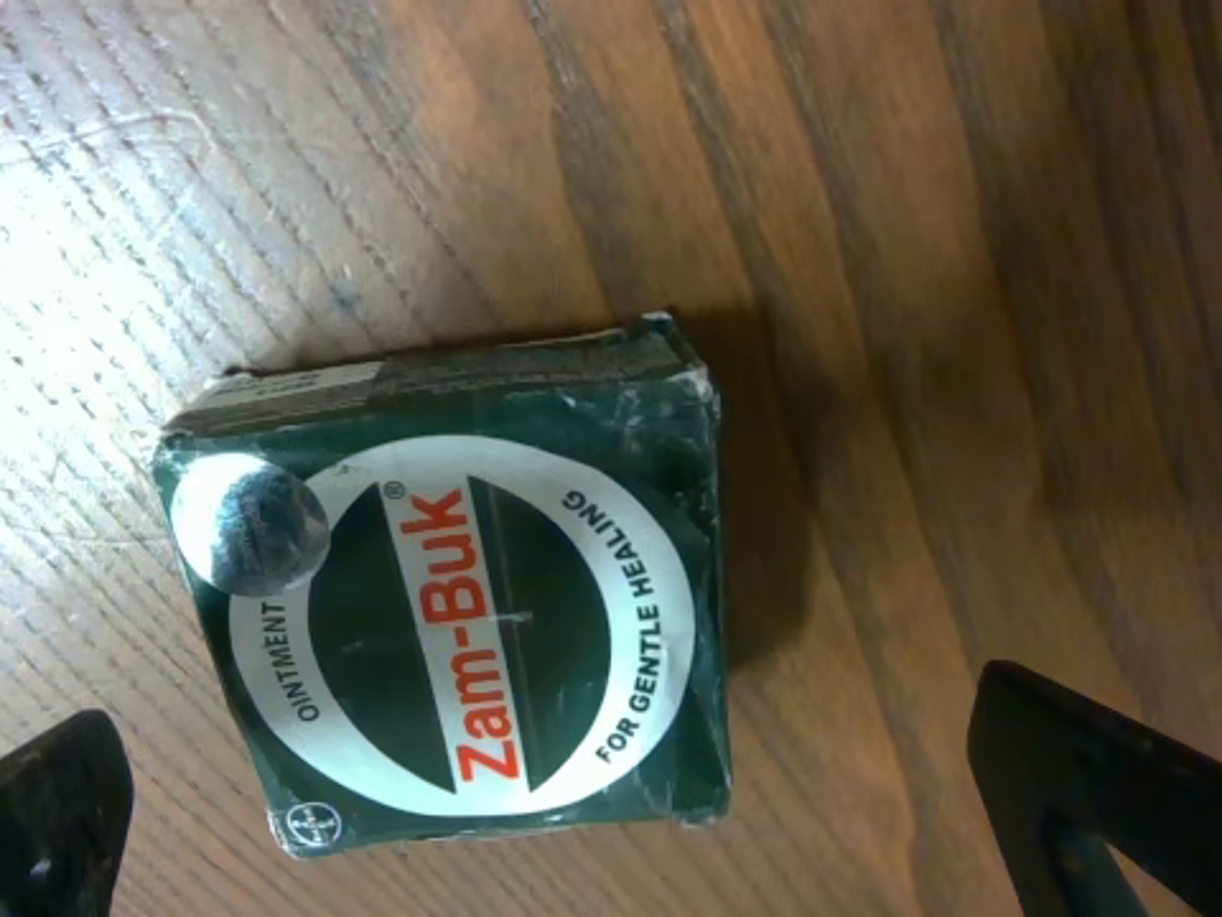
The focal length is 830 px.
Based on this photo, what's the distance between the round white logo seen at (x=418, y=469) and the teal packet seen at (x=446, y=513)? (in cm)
About 0.6 cm

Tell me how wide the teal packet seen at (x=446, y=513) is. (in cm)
About 6.1 cm

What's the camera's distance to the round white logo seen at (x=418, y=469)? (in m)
About 0.090 m

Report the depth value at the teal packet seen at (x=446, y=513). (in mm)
About 92 mm

